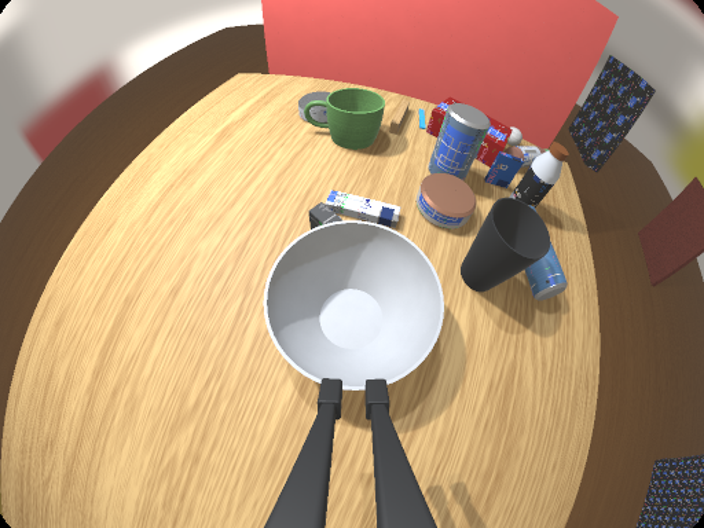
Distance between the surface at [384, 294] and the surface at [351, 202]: 13 centimeters
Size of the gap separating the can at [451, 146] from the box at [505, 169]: 4 centimeters
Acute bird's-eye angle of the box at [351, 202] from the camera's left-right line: 15 degrees
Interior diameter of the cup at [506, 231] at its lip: 7 centimeters
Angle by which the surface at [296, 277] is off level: 59 degrees
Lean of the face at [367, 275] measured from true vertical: 40 degrees
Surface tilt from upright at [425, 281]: 20 degrees
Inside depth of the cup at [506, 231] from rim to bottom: 10 centimeters
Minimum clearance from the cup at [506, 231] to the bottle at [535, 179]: 13 centimeters
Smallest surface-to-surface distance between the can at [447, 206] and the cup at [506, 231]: 4 centimeters
